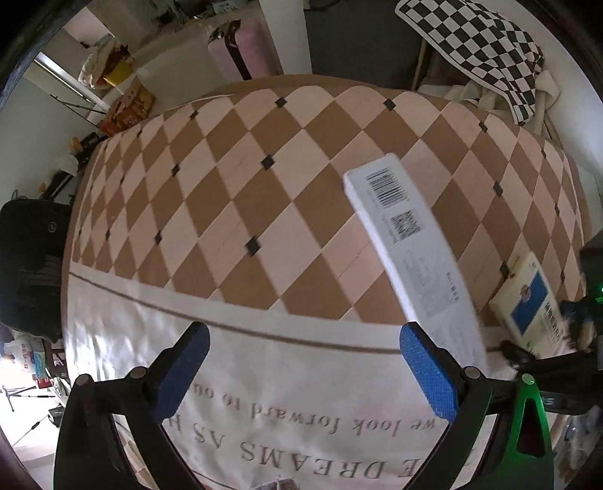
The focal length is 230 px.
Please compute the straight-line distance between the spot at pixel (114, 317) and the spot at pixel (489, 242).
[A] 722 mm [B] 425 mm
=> B
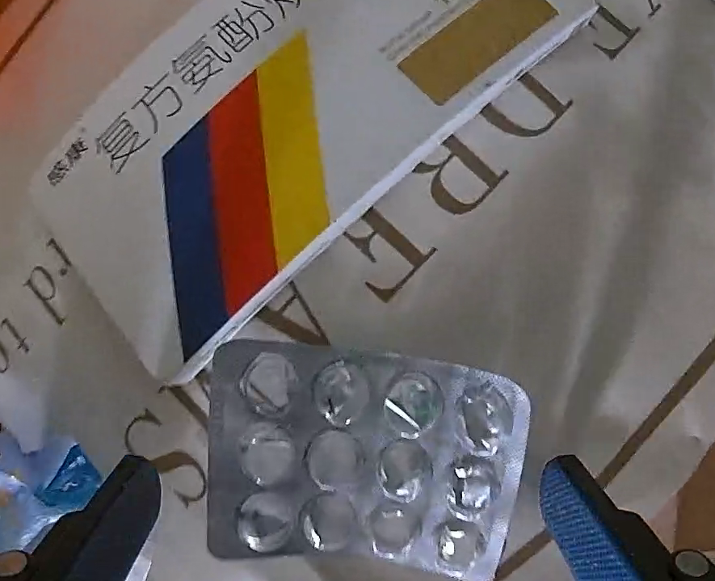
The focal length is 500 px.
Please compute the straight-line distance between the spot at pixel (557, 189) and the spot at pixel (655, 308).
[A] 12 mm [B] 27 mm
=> B
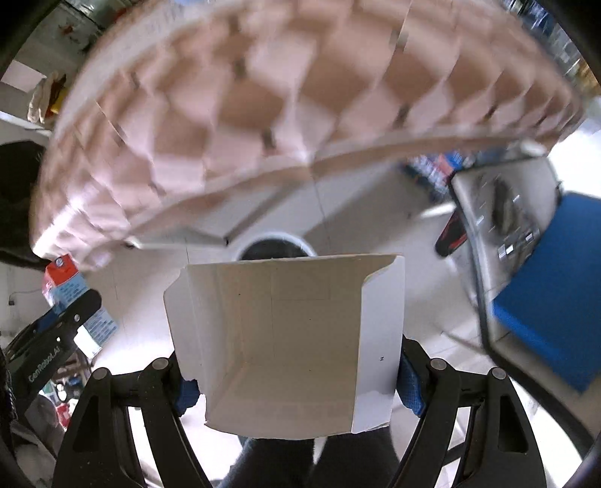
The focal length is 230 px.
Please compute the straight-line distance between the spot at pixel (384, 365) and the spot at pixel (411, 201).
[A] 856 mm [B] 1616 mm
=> A
